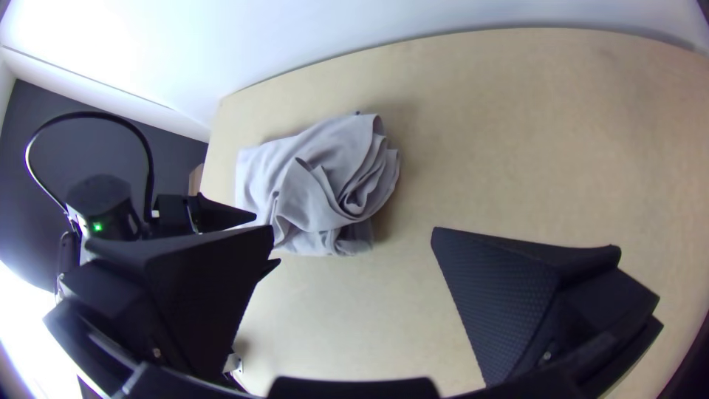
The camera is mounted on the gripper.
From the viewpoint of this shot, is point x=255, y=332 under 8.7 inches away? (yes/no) No
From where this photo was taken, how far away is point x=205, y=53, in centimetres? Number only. 45.1
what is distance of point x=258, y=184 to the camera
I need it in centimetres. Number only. 41.2
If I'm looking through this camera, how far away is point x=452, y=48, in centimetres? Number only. 29.7
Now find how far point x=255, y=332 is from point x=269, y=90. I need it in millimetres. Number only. 516
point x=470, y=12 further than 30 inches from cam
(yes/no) No
